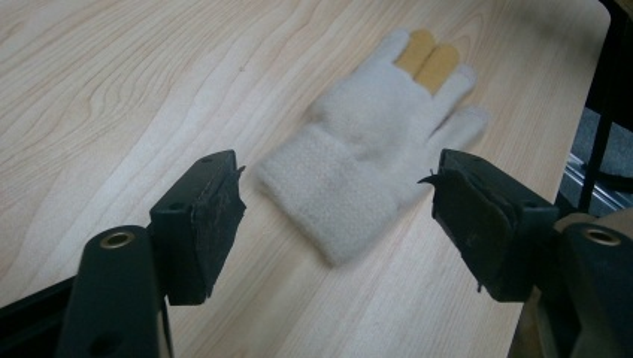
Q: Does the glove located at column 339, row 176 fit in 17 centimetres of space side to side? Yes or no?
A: yes
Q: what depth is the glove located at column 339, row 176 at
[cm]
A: The range from the camera to the glove located at column 339, row 176 is 18.4 centimetres.
